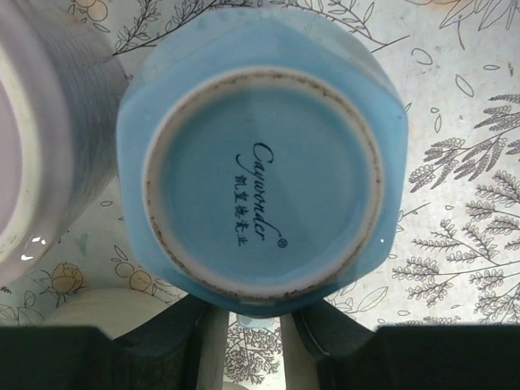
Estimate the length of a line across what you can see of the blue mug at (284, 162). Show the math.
True size ~ 5.6 cm
Endpoints: (119, 162), (405, 162)
Apparent size = 405 - 119 = 286 px
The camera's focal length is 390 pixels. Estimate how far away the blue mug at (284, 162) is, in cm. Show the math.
Depth = focal length * true size / apparent size = 390 * 5.6 / 286 = 7.6 cm
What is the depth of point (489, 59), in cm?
17.1
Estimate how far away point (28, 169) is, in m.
0.098
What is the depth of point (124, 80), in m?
0.168
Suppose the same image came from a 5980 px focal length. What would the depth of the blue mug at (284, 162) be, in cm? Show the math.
Depth = focal length * true size / apparent size = 5980 * 5.6 / 286 = 117.1 cm
